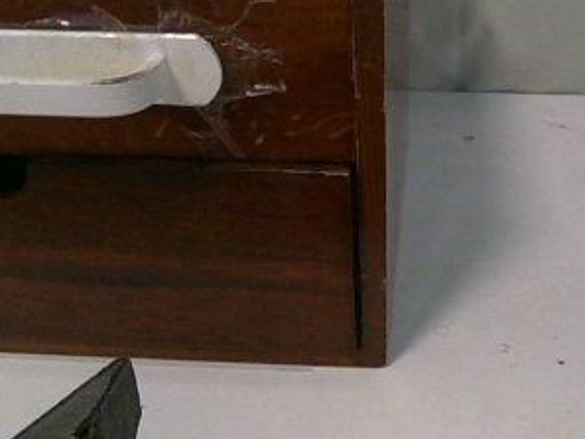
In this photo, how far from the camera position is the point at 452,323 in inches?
16.34

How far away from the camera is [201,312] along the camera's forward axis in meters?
0.381

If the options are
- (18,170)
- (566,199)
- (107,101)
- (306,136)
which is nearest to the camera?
(107,101)

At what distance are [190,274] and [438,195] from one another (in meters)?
0.218

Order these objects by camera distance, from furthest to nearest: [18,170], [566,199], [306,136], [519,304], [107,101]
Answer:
1. [566,199]
2. [519,304]
3. [18,170]
4. [306,136]
5. [107,101]

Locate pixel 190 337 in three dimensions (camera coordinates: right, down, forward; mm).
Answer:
(-49, 58, 392)

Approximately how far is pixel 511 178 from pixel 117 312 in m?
0.289

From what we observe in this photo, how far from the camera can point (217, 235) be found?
1.157 ft

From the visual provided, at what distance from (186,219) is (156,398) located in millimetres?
94

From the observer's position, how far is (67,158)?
346 millimetres

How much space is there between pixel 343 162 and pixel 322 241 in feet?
0.126

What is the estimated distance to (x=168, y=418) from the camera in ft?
1.227

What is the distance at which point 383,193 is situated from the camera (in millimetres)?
332

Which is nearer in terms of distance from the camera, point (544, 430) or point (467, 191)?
point (544, 430)

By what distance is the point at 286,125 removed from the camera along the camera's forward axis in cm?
32.1

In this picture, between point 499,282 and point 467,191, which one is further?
point 467,191

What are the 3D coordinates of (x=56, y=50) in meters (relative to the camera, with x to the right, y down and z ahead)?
(-0.092, -0.067, 0.318)

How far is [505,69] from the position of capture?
0.631 m

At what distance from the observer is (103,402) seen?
92 mm

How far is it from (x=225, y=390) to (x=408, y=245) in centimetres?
15.7

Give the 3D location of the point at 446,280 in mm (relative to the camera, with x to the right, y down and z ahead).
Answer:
(89, 35, 448)

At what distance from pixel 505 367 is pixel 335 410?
3.48 inches

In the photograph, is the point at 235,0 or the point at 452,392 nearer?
the point at 235,0
